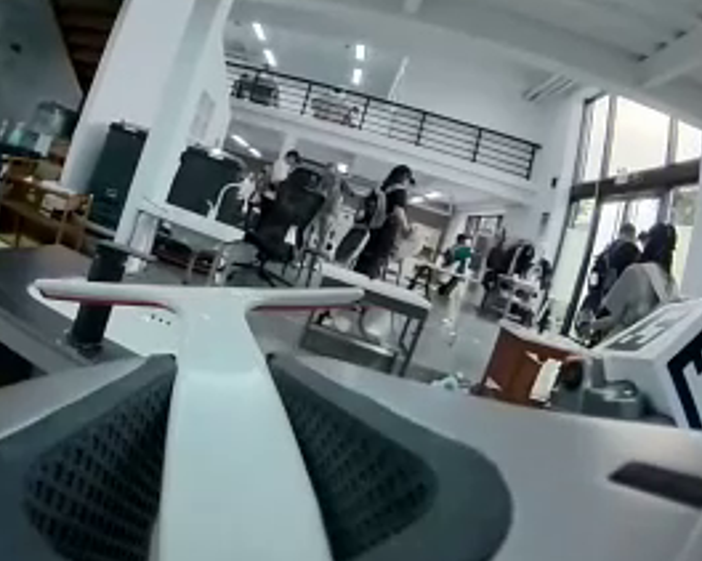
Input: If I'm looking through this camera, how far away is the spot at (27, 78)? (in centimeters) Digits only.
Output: 346.5
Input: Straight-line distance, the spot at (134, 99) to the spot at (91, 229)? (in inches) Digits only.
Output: 52.1
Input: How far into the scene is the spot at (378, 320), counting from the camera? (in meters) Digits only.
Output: 2.906
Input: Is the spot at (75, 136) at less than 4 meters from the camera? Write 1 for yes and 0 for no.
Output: 1
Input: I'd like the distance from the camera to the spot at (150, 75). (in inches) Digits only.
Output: 121.2
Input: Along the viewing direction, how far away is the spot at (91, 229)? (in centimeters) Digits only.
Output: 280.1
